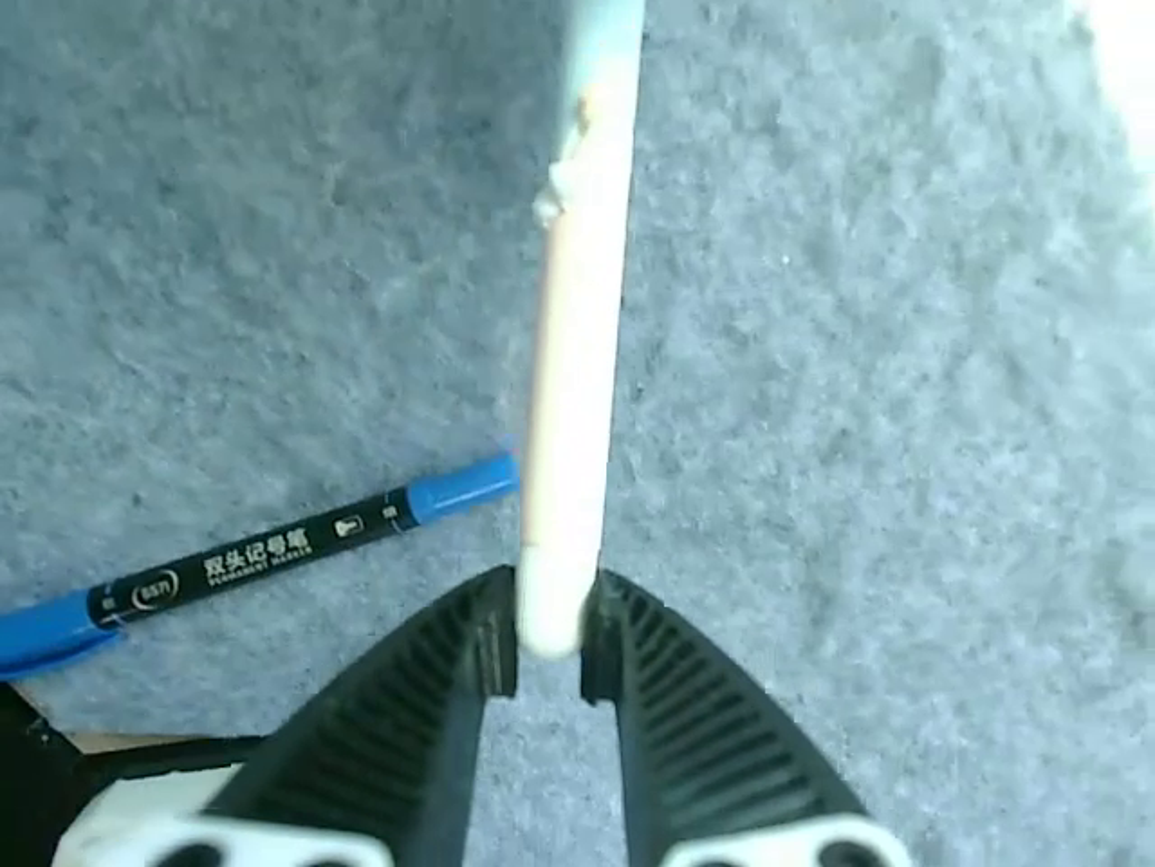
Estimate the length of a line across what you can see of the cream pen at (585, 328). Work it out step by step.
Physical span ≈ 1.2 cm
Opposite edges: (538, 324), (617, 331)
Span in the image = √((617 - 538)² + (331 - 324)²) = 79 px
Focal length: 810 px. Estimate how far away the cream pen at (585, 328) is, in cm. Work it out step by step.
Depth = focal length × physical span / span in the image = 810 × 1.2 / 79 = 12.3 cm
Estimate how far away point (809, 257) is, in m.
0.180
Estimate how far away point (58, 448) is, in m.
0.179
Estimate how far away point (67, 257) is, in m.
0.169
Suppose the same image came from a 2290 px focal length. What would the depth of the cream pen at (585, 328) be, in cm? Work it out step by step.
Depth = focal length × physical span / span in the image = 2290 × 1.2 / 79 = 34.8 cm
